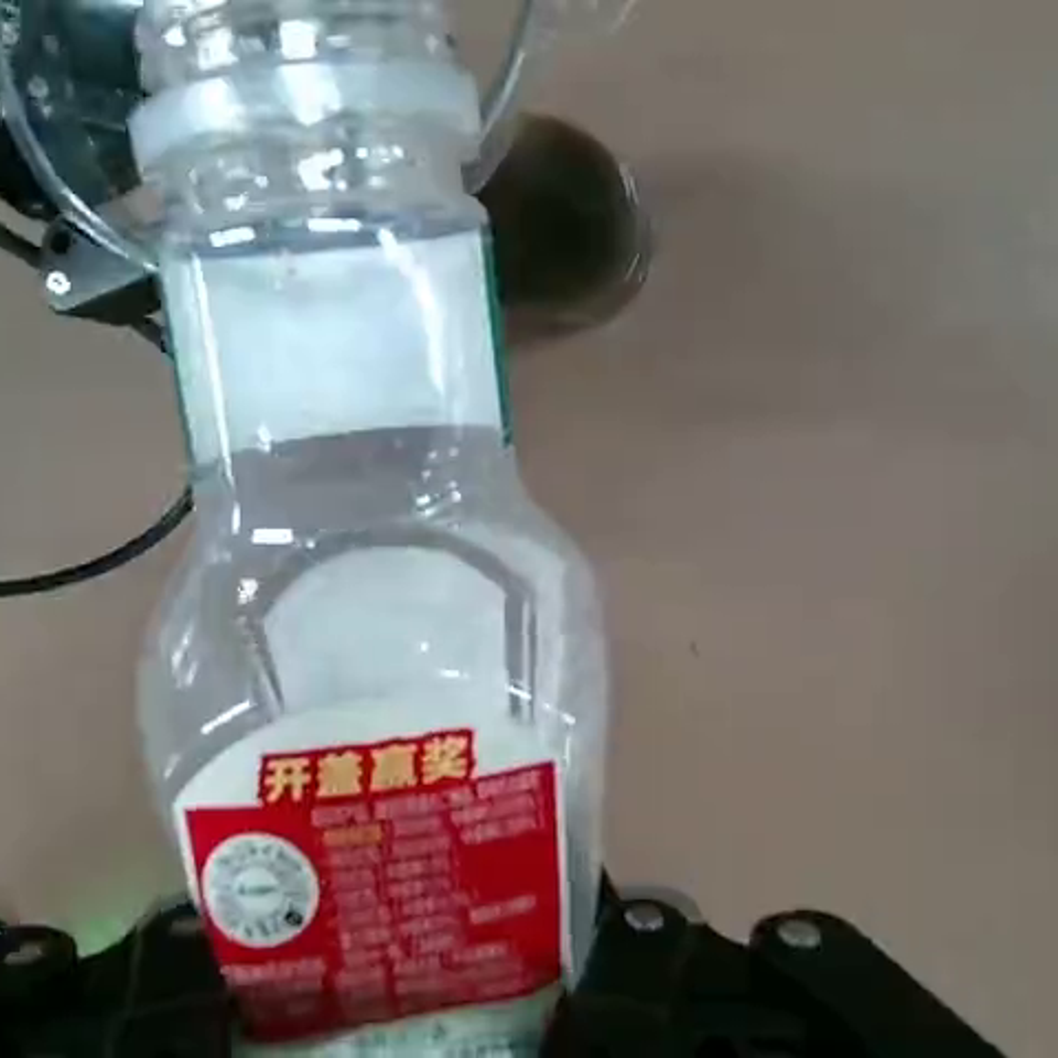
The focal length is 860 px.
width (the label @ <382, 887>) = 3.9 centimeters
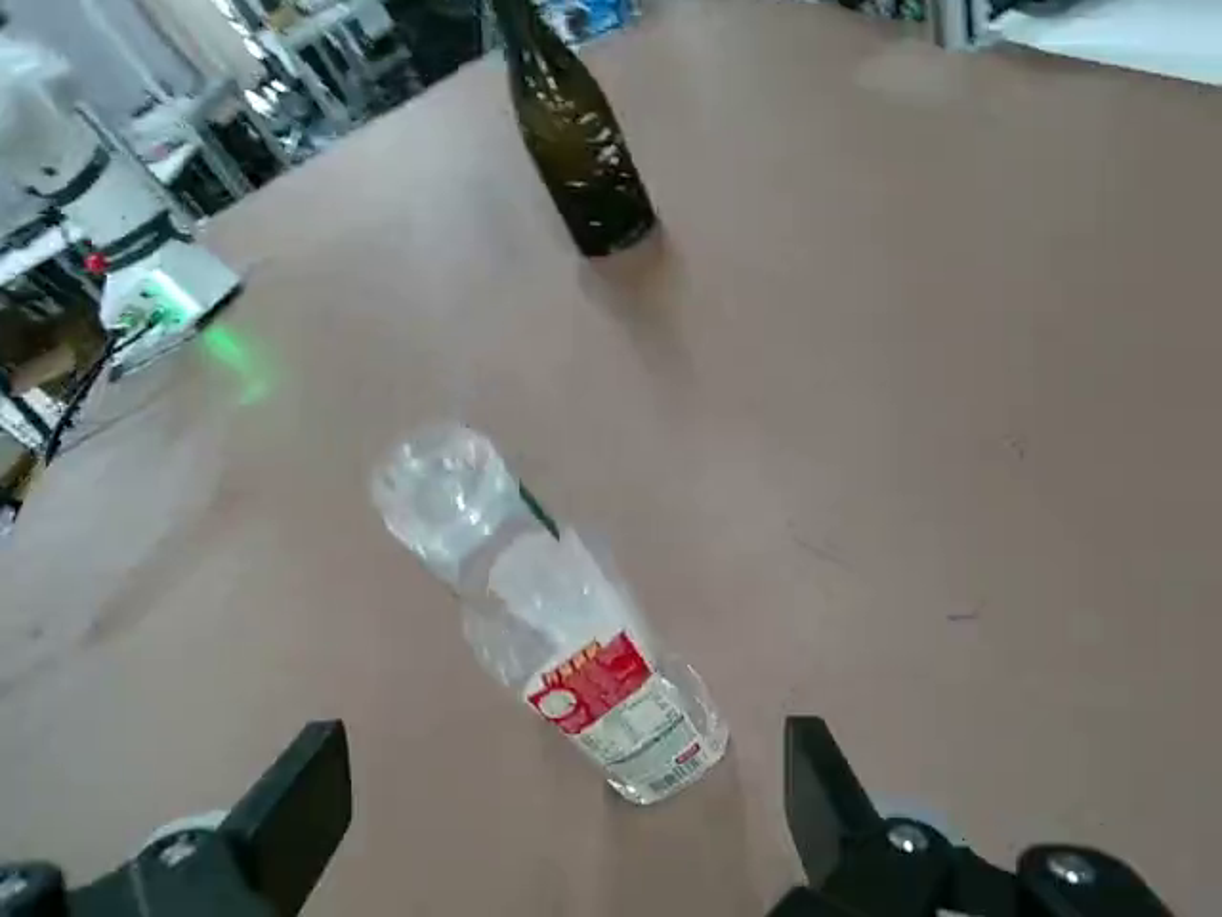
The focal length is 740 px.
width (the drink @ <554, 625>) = 5.8 centimeters
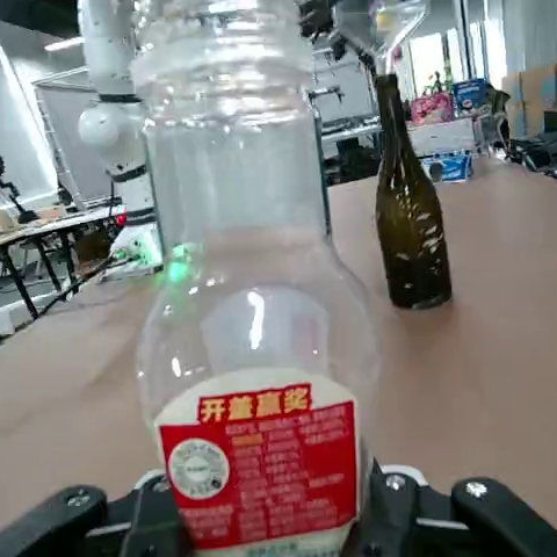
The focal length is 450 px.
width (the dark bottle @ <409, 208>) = 7.0 centimeters
